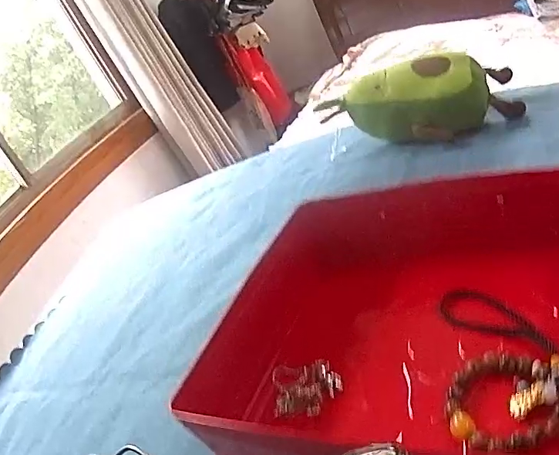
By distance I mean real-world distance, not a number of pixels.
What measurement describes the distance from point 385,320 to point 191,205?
0.555 metres

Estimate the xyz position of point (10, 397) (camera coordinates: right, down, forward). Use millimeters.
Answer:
(-438, 230, 632)

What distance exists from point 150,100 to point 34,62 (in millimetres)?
587

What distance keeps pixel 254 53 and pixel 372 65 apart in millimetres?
614

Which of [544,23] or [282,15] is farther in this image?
[282,15]

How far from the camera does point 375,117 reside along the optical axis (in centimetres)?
58.8

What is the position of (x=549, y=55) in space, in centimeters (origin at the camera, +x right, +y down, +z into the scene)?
(101.7, -77.1, 161.6)

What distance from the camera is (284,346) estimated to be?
0.387 metres

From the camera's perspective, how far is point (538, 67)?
1.533 metres

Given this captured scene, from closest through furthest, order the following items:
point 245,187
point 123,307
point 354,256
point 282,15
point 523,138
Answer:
point 354,256
point 523,138
point 123,307
point 245,187
point 282,15

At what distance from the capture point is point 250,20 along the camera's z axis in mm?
2413

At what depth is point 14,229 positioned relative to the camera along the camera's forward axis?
153.3cm

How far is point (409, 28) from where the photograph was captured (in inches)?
99.57

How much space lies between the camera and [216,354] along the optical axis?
329 mm

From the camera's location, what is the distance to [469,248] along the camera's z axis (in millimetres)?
374

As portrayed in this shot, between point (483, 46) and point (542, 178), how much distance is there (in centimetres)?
197.2

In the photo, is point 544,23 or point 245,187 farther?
point 544,23

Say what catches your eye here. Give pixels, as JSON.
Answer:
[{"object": "bead bracelet", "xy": [511, 402]}]
